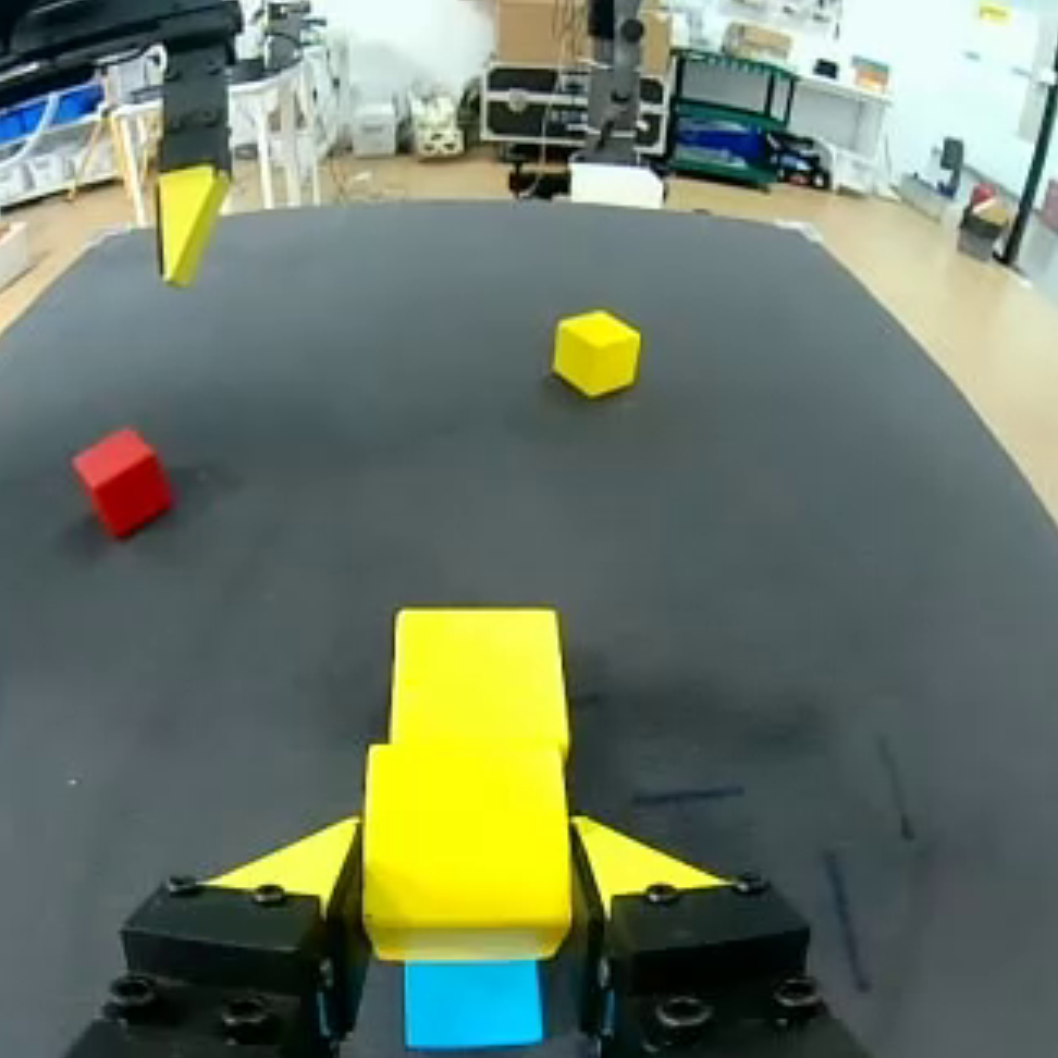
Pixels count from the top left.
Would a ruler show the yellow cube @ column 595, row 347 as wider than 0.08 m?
No.
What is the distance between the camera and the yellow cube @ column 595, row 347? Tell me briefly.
The distance between the lens and the yellow cube @ column 595, row 347 is 0.317 m.
